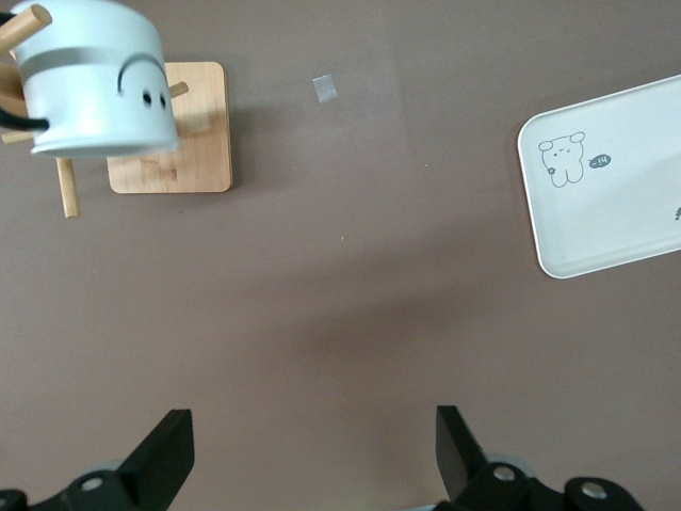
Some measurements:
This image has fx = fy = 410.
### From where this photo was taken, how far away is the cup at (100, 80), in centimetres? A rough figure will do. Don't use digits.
Twenty-five centimetres

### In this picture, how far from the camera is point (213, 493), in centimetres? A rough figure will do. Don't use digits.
Sixty-three centimetres

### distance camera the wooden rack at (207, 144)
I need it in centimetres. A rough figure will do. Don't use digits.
Fifty-two centimetres

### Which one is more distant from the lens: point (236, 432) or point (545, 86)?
Point (236, 432)

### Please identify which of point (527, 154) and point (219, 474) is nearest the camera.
Point (527, 154)

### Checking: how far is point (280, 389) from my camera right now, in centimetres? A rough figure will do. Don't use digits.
Fifty-nine centimetres

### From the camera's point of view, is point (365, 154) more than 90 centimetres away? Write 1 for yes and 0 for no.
0

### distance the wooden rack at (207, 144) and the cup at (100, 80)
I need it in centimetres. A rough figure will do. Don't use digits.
Twenty-eight centimetres

